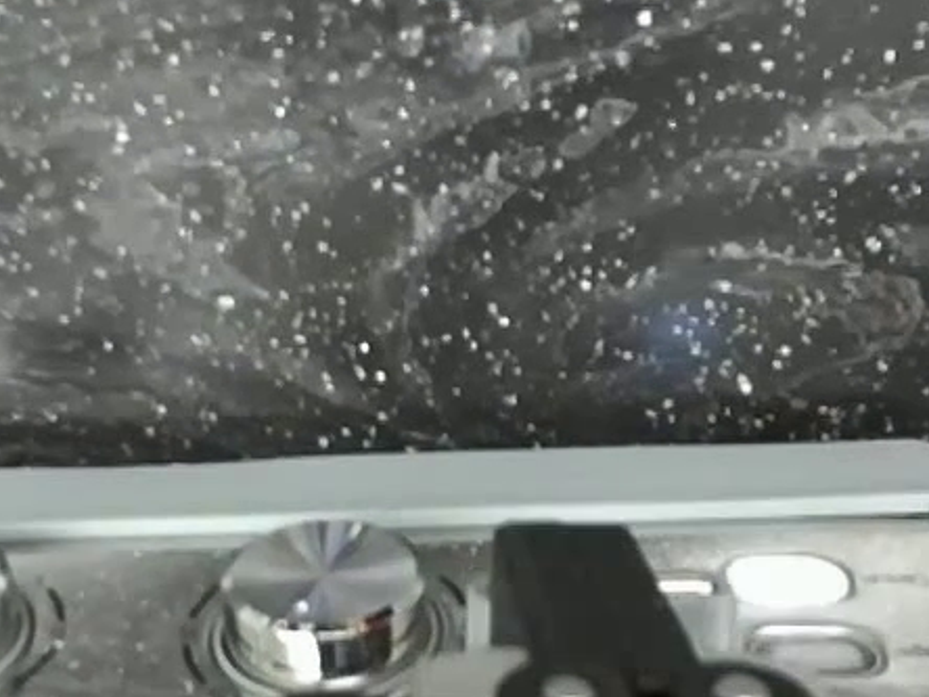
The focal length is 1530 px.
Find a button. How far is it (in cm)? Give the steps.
Position in the image: (764, 578)
Endpoints: (724, 580), (852, 580)
Size in pixels = 852 − 724 = 128 px
Physical size ≈ 1.7 cm
Distance = focal length × physical size ÷ size in pixels = 1530 × 1.7 ÷ 128 = 20.3 cm
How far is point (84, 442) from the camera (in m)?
0.26
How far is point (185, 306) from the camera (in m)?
0.25
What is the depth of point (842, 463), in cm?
23.1
